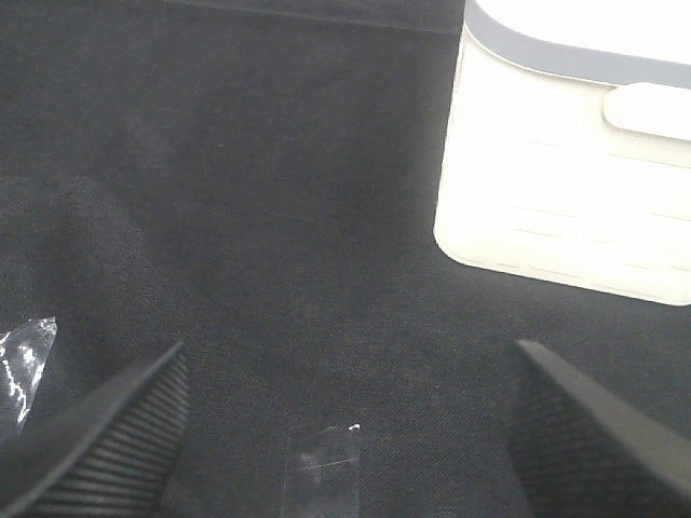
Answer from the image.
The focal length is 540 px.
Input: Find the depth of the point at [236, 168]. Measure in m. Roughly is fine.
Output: 0.50 m
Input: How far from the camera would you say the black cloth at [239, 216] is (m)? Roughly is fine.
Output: 0.47 m
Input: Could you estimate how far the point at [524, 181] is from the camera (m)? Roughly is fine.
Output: 0.36 m
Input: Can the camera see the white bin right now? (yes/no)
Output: yes
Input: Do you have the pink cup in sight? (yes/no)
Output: no
